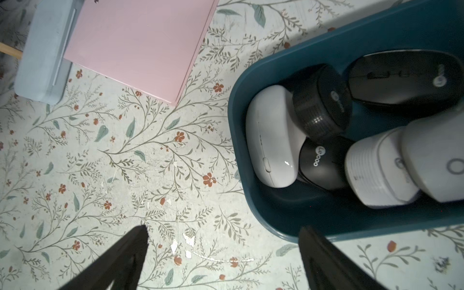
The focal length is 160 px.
- I'm teleoperating. How do I nudge the gripper in its own frame to get to the black mouse at (408, 82) (centimetres)? Roughly is fine.
- 19 centimeters right / 6 centimeters up / 12 centimeters forward
- I'm teleoperating. How do I nudge the gripper in its own frame to get to the white mouse at (276, 138) (centimetres)? Roughly is fine.
- 5 centimeters right / 1 centimeter up / 9 centimeters forward
